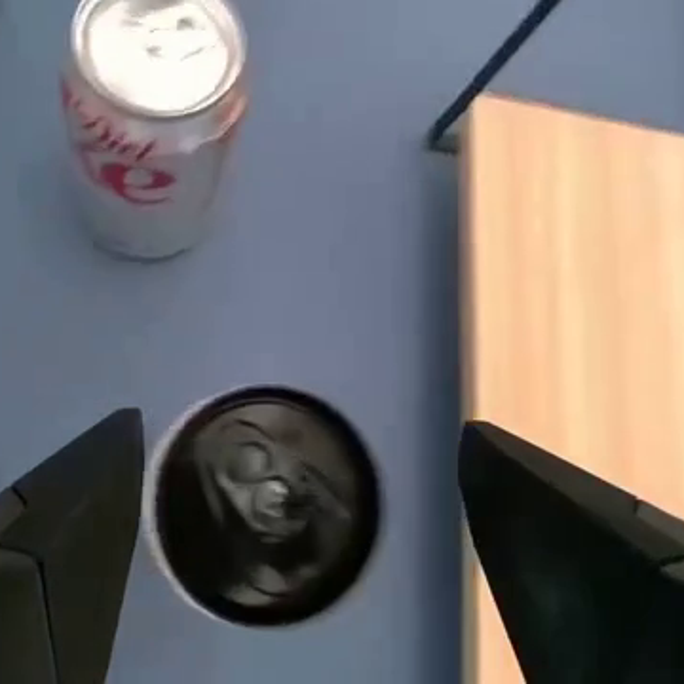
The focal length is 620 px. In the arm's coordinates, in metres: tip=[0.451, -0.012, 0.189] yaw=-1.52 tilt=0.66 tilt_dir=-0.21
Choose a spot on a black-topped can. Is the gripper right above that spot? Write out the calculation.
Black-topped can: pixel (259, 481)
Spot straight below the gripper: (259, 469)
Error right in the picture ≈ 0.000 m
Error up in the picture ≈ -0.003 m
Picture right, in the arm's axes = (cos(yaw), sin(yaw)) = (cos(-1.52), sin(-1.52)) = (0.051, -0.999)
Picture up, in the arm's axes = (-sin(yaw), cos(yaw)) = (0.999, 0.051)
Move = error right * picture right + error up * picture up = 0.000 * (0.051, -0.999) + (-0.003) * (0.999, 0.051) = (-0.003, 0.000) m
New position = tip + move = (0.451, -0.012) + (-0.003, 0.000) = (0.448, -0.012) m
Length of the move = sqrt((-0.003)^2 + 0.000^2) = 0.003 m
Lined up (within 0.02 m)? 0.003 < 0.02, so yes
